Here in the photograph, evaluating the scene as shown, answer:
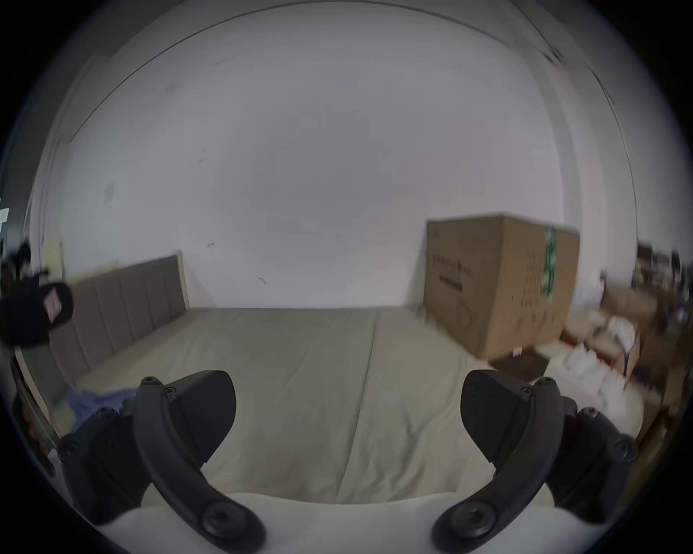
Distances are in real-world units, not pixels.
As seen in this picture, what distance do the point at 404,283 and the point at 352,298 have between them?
11.94 inches

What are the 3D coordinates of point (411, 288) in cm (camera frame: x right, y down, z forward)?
(37.0, 6.3, 113.1)

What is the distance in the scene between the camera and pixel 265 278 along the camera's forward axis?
3.588 feet

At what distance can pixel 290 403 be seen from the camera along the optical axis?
18.15 inches

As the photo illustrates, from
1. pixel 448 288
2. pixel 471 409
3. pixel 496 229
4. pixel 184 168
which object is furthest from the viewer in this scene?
pixel 184 168

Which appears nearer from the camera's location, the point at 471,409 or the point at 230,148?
the point at 471,409

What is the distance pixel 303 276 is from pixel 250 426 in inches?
32.04

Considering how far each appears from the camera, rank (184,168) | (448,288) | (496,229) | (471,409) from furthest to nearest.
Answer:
(184,168) → (448,288) → (496,229) → (471,409)

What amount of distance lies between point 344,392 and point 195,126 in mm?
1698

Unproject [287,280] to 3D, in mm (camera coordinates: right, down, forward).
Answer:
(-323, 17, 1100)

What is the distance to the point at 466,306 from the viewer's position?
68.2 centimetres

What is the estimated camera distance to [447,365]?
567mm

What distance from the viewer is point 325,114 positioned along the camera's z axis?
914 mm

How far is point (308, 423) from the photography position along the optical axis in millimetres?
396

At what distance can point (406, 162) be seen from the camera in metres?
0.983

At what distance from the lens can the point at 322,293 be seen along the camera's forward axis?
3.673ft

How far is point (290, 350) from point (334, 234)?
624mm

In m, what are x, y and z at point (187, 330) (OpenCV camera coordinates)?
(-0.867, 0.288, 0.876)

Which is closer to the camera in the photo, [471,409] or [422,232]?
[471,409]

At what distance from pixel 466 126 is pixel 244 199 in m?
1.412

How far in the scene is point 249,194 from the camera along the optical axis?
0.997 metres

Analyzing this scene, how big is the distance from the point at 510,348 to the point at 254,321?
1.171 m

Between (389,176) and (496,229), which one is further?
(389,176)
